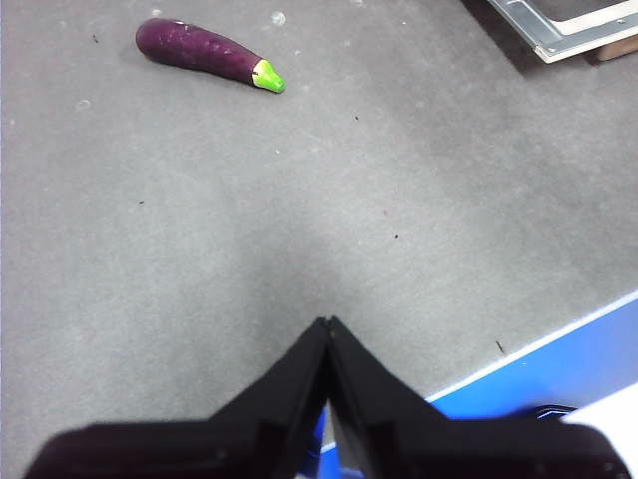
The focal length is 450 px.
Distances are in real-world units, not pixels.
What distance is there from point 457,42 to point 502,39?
0.152ft

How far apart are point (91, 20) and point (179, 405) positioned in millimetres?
460

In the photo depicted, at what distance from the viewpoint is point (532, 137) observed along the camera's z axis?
410 millimetres

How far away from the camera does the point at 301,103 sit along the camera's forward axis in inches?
17.71

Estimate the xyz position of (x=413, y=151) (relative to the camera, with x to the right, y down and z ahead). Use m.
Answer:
(0.079, -0.081, 0.414)

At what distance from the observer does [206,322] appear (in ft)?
1.164

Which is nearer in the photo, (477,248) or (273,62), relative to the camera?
(477,248)

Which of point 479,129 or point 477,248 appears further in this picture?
point 479,129

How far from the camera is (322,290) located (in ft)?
1.181

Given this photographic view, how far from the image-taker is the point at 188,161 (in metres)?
0.428

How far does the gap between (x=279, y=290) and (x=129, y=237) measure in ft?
0.474

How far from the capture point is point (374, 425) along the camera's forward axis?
0.067 m

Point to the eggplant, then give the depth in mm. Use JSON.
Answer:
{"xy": [208, 53], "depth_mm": 449}

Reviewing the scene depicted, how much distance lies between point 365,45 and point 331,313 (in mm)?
295

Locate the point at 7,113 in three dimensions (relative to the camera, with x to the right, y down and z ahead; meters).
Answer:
(-0.334, -0.133, 0.474)

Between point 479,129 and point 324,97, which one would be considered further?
point 324,97

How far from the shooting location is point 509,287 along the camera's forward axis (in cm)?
34.9

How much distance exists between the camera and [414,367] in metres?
0.328
